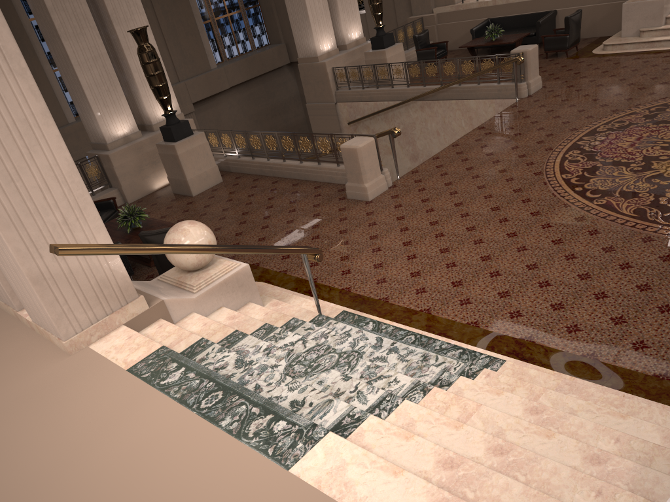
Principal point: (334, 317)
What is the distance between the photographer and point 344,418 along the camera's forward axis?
3.46 m

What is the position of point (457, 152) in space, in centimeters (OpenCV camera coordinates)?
(197, -265, 928)

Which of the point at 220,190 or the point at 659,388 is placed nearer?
the point at 659,388

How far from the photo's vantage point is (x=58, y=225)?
169 inches

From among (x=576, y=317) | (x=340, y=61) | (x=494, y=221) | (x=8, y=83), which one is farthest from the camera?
(x=340, y=61)

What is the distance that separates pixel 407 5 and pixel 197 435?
1701 centimetres

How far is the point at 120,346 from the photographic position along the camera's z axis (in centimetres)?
454

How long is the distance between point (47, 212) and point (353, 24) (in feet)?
40.7

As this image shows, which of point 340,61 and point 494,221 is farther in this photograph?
point 340,61

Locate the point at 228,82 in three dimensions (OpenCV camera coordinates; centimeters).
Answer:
(-361, -798, 1955)

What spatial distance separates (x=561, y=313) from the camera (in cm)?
519

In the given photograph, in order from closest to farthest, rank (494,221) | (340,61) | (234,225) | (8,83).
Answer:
(8,83)
(494,221)
(234,225)
(340,61)

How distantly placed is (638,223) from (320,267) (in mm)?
3568

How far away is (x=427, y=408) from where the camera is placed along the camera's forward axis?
374 centimetres

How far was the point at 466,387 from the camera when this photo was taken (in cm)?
401

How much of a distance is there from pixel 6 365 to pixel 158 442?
6.79 feet

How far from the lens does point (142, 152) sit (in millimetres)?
11013

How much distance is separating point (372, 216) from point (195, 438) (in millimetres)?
5182

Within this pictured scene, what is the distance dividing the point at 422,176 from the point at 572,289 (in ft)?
12.8

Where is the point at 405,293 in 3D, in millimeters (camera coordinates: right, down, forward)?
(742, -253, 6083)

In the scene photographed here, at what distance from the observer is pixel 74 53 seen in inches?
394

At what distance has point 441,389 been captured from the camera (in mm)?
3851

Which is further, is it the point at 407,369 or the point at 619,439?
the point at 407,369
